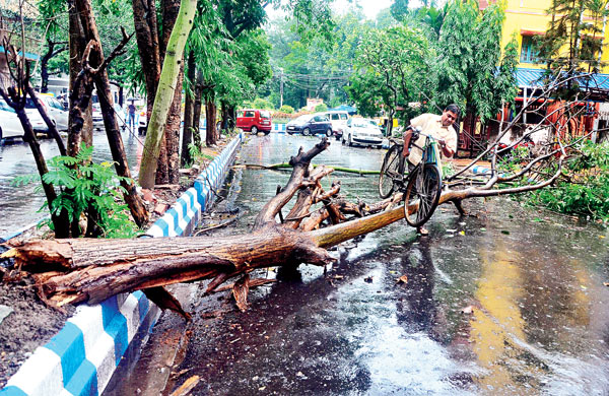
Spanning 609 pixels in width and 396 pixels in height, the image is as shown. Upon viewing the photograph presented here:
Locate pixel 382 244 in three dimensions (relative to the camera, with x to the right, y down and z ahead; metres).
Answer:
(1.07, 0.64, 7.29)

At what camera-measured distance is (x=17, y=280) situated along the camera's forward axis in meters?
3.46

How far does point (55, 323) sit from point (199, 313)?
5.56ft

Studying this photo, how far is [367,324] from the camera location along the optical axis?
4.49 meters

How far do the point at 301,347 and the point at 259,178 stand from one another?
34.0 feet

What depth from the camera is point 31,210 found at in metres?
8.12

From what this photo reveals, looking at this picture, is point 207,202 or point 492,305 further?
point 207,202

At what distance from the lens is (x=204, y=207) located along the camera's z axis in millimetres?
9430

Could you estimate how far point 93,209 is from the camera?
15.0ft

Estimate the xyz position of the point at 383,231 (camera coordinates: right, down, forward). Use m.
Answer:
(1.22, 0.51, 8.19)

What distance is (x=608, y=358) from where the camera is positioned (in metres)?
3.95

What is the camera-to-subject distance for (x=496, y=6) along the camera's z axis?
901 inches

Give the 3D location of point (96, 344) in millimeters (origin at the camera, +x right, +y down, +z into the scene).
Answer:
(-1328, 938, 3371)

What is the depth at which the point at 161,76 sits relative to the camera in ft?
26.0

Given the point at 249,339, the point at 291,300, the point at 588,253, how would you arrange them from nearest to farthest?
the point at 249,339
the point at 291,300
the point at 588,253

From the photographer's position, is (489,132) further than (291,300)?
Yes

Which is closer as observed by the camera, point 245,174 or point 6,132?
point 245,174

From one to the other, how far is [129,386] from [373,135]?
28.4 m

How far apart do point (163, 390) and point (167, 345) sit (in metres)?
0.67

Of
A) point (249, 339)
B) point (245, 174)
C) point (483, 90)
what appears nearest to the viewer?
point (249, 339)

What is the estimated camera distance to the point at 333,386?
345 centimetres

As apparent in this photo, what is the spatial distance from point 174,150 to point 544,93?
670 cm

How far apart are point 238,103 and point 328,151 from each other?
274 inches
